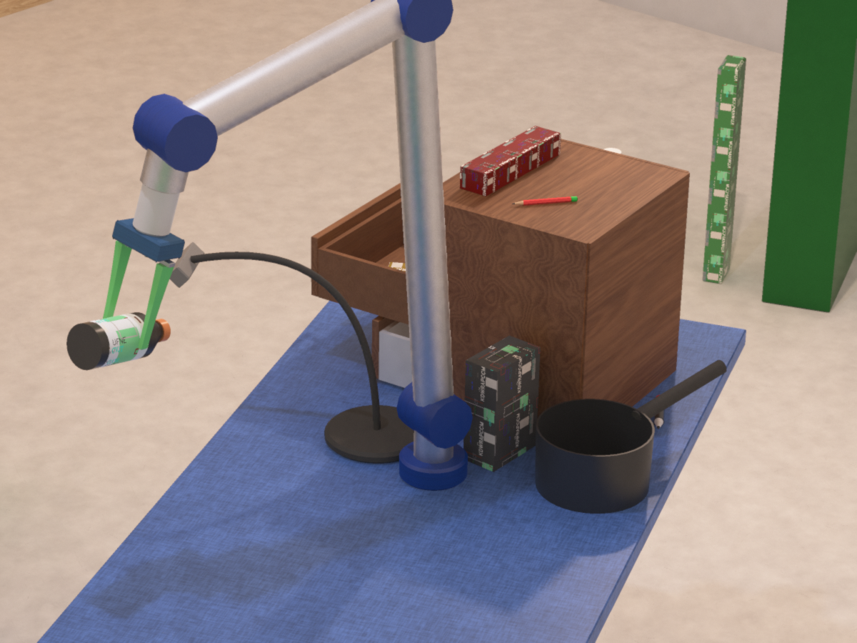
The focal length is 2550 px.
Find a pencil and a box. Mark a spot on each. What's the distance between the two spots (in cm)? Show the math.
Pencil: pixel (547, 201), depth: about 374.5 cm
Box: pixel (510, 161), depth: about 379.8 cm
Gap across the image: about 8.2 cm
Depth gap = 379.8 - 374.5 = 5.3 cm
Total distance = sqrt(gap across the image^2 + depth gap^2) = sqrt(8.2^2 + 5.3^2) = 9.8 cm
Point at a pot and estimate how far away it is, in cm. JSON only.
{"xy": [603, 436], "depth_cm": 374.6}
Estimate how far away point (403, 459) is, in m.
3.679
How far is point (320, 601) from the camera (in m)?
3.404
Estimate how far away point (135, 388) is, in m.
5.511
